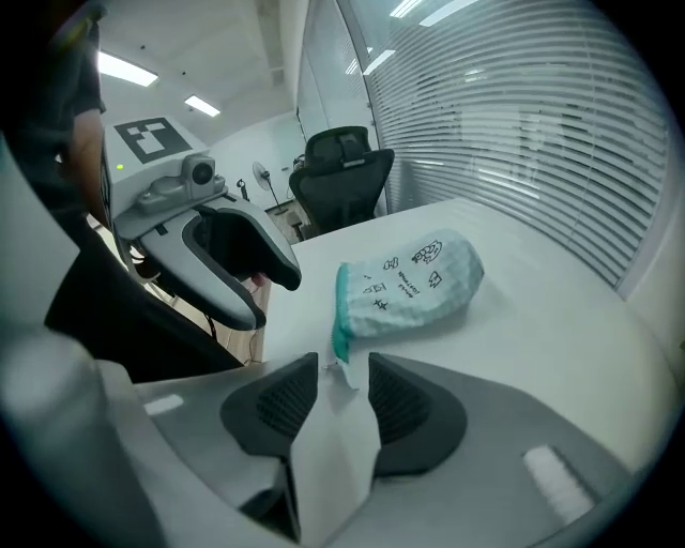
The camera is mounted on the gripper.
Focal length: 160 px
please estimate depth for pixel (215, 297)
Answer in a sentence. Answer: In this image, the depth of pixel (215, 297) is roughly 3 inches.
farther from camera: pixel (231, 172) than pixel (252, 210)? Write 1 for yes and 0 for no. Answer: 1
Is pixel (440, 181) more than 8 inches from where the picture was taken? Write 1 for yes and 0 for no. Answer: 1
How far off is pixel (215, 297) from pixel (440, 181)? Answer in a sentence. Answer: Between pixel (440, 181) and pixel (215, 297), the distance is 29 inches.
How far off is pixel (257, 243) from whoever took this picture? Answer in a sentence. Answer: The distance from the camera to pixel (257, 243) is 5 inches.
Hey, which is nearer the camera, pixel (324, 228) or pixel (270, 231)? Answer in a sentence. Answer: Of pixel (324, 228) and pixel (270, 231), the camera is closer to pixel (270, 231).
